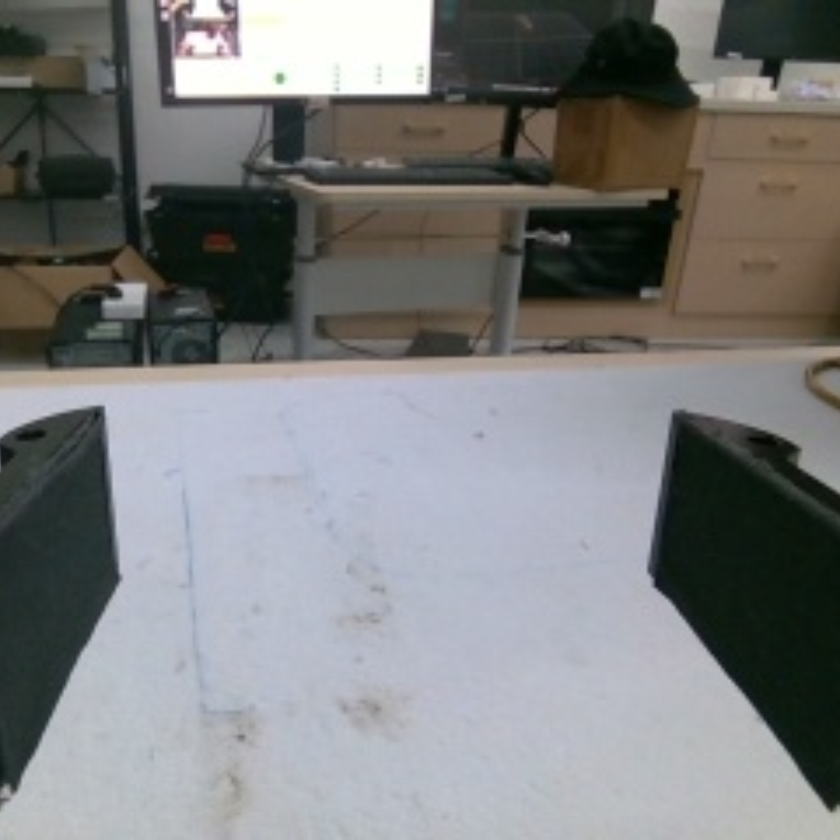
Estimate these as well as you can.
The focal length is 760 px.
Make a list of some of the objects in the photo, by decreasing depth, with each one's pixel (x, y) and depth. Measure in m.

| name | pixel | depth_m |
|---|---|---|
| black storage crate | [575, 253] | 2.803 |
| black storage crate | [236, 246] | 2.666 |
| wooden drawer cabinet | [358, 131] | 2.528 |
| grey desk | [323, 285] | 2.081 |
| black keyboard | [526, 169] | 1.696 |
| black keyboard | [320, 173] | 1.586 |
| cardboard box | [603, 145] | 1.537 |
| black hat | [635, 57] | 1.503 |

